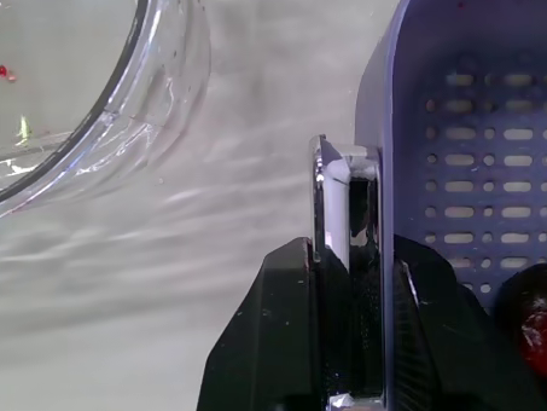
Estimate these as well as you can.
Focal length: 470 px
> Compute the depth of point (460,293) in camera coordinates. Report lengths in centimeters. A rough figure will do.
7 cm
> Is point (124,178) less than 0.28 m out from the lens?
yes
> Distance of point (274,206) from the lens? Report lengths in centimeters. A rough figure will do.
14 cm
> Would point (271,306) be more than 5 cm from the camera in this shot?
yes
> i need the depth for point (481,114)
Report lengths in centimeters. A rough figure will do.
13 cm
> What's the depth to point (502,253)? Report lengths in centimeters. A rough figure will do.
13 cm
